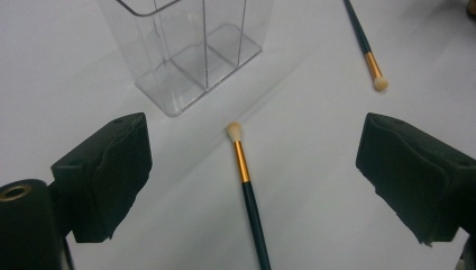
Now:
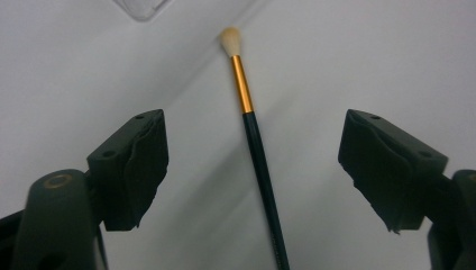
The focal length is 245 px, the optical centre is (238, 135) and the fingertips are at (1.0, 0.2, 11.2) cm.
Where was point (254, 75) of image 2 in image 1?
[251, 155]
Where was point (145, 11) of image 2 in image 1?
[176, 110]
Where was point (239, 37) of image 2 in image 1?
[240, 129]
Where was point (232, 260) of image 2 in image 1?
out of view
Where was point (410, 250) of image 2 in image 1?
out of view
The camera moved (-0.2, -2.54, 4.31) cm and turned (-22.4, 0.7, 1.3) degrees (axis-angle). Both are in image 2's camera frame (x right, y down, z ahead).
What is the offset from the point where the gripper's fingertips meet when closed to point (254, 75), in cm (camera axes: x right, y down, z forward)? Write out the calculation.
Same point in image 1: (251, 155)
Lens distortion: small
With the camera's turn undone = (251, 155) rotated by (22.4, -0.7, -1.3) degrees = (248, 56)
Shift in y = 56 − 75 = -19 px
Pixels from centre = 56 − 135 = -79 px
Depth = (focal length × move down − pixels from centre × move ahead) / shift = (245 × (-2.54) − (-79) × 4.31) / (-19) = (-622.3 − (-340.49)) / (-19) = -281.81 / (-19) = 14.8 cm
Right of the camera = (x − centre x) × depth / focal length = (254 − 238) × 14.8 / 245 = 1.0 cm
Down from the camera = (y − centre y) × depth / focal length = (75 − 135) × 14.8 / 245 = -3.6 cm
Offset = (right, down, depth) − fingertips = (1.0, -3.6, 14.8) − (1.0, 0.2, 11.2) = (0.0, -3.8, 3.6) cm
Is that point where the fingertips would close? no
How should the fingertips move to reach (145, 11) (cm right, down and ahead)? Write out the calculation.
Same point in image 1: (176, 110)
Lens distortion: small, but the parallax is too slight for a reliable depth
Estimated depth ≈ 14.9 cm
Right of the camera = (x − centre x) × depth / focal length = (145 − 238) × 14.9 / 245 = -5.7 cm
Down from the camera = (y − centre y) × depth / focal length = (11 − 135) × 14.9 / 245 = -7.5 cm
Offset = (right, down, depth) − fingertips = (-5.7, -7.5, 14.9) − (1.0, 0.2, 11.2) = (-6.7, -7.7, 3.7) cm
Is that point where the fingertips would close? no
